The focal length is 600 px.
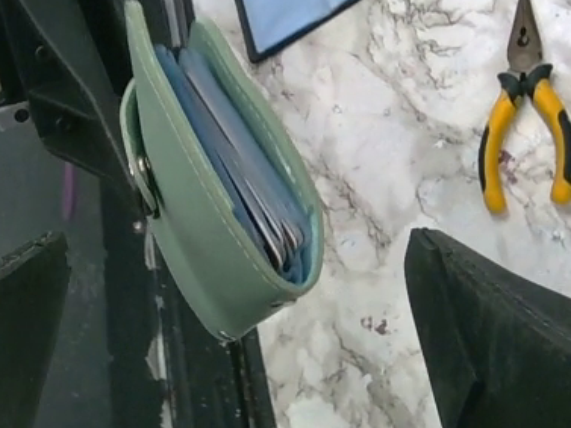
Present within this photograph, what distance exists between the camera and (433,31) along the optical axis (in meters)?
0.450

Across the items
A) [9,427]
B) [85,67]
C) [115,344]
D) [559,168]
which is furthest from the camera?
[115,344]

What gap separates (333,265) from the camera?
429mm

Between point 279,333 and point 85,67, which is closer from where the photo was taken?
point 85,67

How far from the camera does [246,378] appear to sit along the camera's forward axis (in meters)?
0.448

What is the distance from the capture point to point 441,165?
16.12 inches

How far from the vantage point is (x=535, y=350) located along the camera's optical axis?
8.8 centimetres

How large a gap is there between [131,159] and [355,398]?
0.899ft

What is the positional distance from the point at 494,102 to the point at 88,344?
0.397 meters

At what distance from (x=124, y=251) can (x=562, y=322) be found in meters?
0.502

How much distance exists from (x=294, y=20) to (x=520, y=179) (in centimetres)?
25.6

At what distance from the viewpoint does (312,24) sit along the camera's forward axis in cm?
51.8

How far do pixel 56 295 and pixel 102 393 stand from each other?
40.2 centimetres

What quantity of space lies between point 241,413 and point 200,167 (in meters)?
0.343

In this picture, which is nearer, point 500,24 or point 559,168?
point 559,168

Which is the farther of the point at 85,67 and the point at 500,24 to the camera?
the point at 500,24

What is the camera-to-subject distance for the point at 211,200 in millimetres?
127

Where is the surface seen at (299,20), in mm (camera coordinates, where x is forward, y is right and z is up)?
(525, 12, 175)

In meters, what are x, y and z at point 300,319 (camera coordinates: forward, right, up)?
(0.430, 0.010, -0.075)

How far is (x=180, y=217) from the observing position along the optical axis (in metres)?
0.148

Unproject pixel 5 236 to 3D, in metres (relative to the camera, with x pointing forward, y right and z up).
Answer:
(0.676, -0.324, -0.026)

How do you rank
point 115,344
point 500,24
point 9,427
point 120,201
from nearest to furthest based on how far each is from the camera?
1. point 9,427
2. point 500,24
3. point 115,344
4. point 120,201

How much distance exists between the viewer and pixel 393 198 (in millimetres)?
422
